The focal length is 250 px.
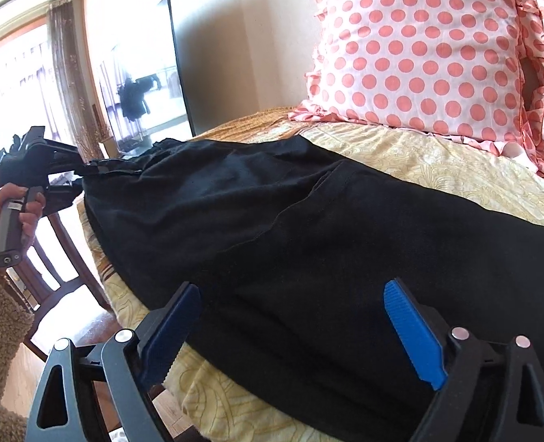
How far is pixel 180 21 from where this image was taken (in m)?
0.757

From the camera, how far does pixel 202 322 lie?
14.6 cm

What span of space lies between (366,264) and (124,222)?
0.242 m

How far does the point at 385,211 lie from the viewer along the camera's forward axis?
0.198m

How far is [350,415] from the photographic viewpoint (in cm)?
8.6

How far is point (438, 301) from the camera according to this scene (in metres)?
0.124

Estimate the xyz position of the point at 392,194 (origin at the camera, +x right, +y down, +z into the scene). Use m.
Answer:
(0.109, -0.024, 0.207)

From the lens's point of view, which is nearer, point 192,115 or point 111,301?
point 111,301

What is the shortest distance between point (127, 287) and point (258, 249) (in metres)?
0.121

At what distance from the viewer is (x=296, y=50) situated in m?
0.584

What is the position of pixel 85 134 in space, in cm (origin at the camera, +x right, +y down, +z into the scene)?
(-235.4, -104.1, 233.9)

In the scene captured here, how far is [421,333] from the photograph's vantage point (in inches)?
2.76

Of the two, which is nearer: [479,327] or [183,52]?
[479,327]

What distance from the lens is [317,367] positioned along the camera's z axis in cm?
11.3

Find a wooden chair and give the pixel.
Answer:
[62, 250]

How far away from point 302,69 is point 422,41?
1.264ft

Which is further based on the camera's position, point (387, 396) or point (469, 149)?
point (469, 149)

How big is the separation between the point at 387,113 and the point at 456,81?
5.76 inches

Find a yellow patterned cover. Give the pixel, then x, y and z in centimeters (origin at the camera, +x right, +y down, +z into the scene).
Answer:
[475,166], at (27.5, -7.3, 25.1)
